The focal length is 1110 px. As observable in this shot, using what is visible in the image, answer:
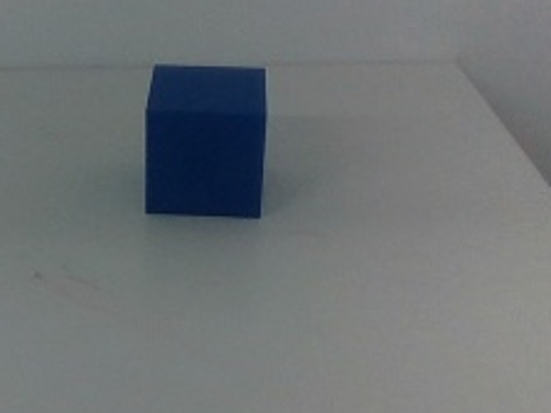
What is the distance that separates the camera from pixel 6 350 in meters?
0.392

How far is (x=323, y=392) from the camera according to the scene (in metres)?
0.385

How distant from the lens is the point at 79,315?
1.362 feet

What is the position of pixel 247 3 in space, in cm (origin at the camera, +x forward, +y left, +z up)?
(63.8, 1.6, 11.5)

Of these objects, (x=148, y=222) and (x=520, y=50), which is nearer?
(x=148, y=222)

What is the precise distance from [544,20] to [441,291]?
27.3 centimetres

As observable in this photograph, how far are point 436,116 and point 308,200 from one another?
12.0 cm

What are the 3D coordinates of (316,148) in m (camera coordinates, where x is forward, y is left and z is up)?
(0.560, -0.020, 0.028)

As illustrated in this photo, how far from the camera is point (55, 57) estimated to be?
63.8 centimetres

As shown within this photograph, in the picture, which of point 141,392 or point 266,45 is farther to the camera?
point 266,45

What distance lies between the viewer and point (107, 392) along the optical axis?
37.6cm

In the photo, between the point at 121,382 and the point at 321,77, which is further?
the point at 321,77

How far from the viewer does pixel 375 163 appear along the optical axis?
54.8cm

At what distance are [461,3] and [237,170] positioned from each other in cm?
23.6

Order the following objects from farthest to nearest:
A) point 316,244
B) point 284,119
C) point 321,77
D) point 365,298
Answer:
1. point 321,77
2. point 284,119
3. point 316,244
4. point 365,298

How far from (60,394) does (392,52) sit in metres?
0.357

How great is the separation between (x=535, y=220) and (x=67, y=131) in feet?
0.747

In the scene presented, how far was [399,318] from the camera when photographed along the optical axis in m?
0.430

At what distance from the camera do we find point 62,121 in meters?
0.573

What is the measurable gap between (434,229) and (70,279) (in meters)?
0.159

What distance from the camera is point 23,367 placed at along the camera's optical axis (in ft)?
1.260

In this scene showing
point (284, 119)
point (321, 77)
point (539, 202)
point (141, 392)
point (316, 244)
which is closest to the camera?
point (141, 392)

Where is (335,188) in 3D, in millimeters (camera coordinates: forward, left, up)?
(522, -27, 8)
